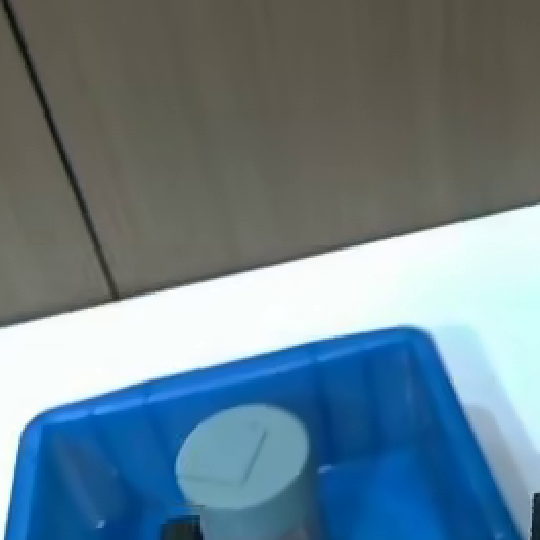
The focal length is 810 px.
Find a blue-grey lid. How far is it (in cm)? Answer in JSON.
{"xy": [246, 461], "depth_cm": 28.9}
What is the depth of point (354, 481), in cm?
37.6
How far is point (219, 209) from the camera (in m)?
0.51
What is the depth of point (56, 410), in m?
0.34
